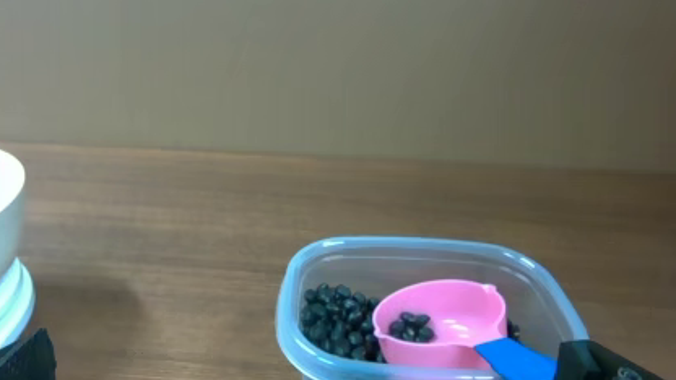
From where this photo was taken, how far away is point <545, 142>?
=> 63.7 centimeters
Quick one: depth of point <104, 88>?
=> 59.6 centimeters
Determine whether point <99, 169> is positioned at a distance of less than 40 centimeters from the camera.
=> Nope
I want to know how far point <476, 171> is from the camera.
=> 62.4 centimeters
